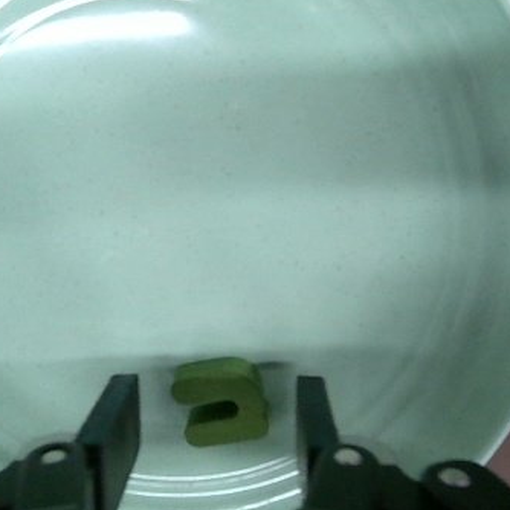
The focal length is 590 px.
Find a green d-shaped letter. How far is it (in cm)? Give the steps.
Location: (222, 390)
Endpoints: (212, 359), (226, 443)
Size in pixels = √((226 − 212)² + (443 − 359)²) = 85 px
True size ≈ 2.3 cm
Distance from the camera = focal length × true size ÷ size in pixels = 590 × 2.3 ÷ 85 = 16.0 cm
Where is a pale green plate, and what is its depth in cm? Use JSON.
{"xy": [147, 104], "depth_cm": 14.8}
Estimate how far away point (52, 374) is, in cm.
16.9
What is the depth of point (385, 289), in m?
0.155
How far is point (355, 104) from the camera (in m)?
0.144
